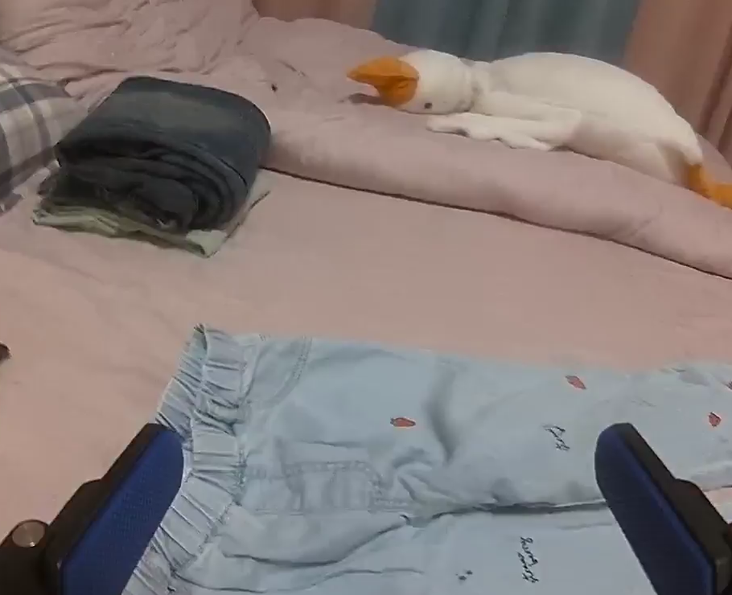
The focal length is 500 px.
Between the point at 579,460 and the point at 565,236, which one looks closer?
the point at 579,460

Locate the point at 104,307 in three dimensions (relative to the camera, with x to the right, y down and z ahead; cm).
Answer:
(-22.7, 0.9, 38.5)

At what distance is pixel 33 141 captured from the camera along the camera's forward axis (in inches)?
19.61

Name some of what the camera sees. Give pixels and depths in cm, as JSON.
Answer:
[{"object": "rumpled lilac duvet", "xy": [474, 164], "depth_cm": 64.7}, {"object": "plush goose", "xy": [546, 100], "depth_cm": 77.7}]

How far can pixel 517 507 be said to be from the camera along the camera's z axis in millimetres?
294

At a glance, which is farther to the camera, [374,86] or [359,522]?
[374,86]

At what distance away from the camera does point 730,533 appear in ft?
0.20

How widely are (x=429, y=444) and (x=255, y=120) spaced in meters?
0.44

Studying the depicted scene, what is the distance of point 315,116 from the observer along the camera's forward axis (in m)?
0.65

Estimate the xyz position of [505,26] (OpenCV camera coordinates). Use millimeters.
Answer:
(381, -757, 1191)

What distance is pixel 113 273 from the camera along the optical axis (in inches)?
16.74

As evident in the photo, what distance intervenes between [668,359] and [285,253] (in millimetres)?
422

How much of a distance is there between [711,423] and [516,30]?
47.76 inches

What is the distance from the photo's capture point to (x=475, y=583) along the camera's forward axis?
0.25 meters

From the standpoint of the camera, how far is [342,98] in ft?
2.69

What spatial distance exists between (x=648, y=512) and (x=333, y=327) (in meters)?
0.35

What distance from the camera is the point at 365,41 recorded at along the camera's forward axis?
41.93 inches

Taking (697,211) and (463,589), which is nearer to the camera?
(463,589)
